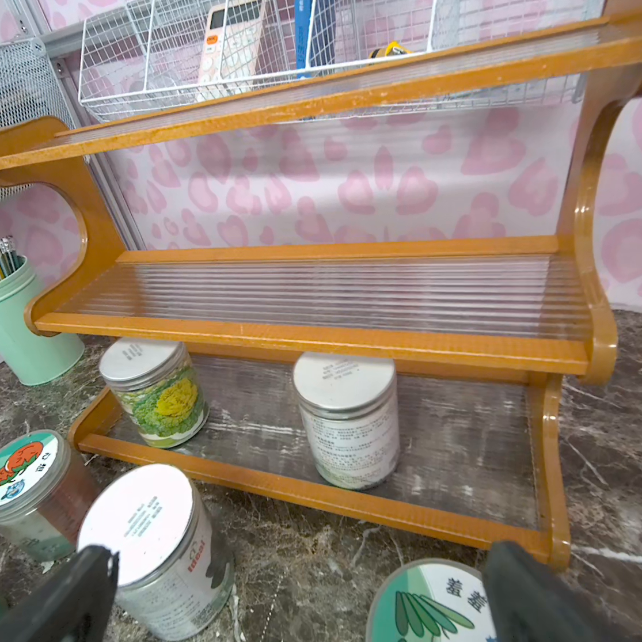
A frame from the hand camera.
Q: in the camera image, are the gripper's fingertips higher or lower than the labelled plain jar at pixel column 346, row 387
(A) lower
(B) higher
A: (A) lower
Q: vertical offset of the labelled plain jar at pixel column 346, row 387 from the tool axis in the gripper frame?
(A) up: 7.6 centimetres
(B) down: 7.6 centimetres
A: (B) down: 7.6 centimetres
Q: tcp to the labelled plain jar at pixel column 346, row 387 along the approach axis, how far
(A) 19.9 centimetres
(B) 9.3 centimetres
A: (A) 19.9 centimetres
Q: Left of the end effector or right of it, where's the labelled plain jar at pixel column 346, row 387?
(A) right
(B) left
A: (A) right
